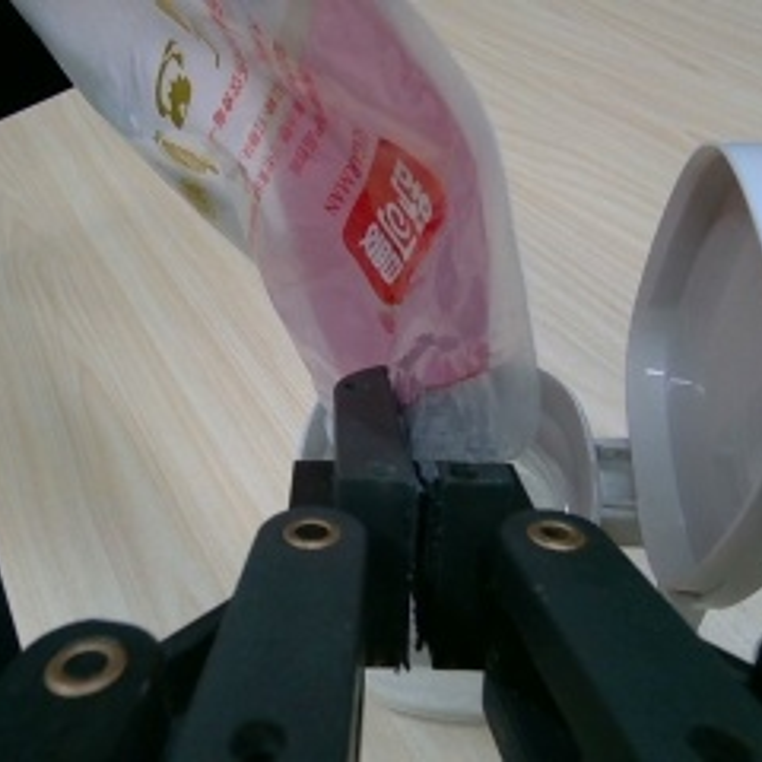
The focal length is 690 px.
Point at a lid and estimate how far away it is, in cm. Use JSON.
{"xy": [754, 506], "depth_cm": 9.8}
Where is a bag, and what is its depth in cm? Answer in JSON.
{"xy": [296, 106], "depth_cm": 12.1}
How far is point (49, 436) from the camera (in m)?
0.339
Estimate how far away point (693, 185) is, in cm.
13.6
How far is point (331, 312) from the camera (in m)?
0.140
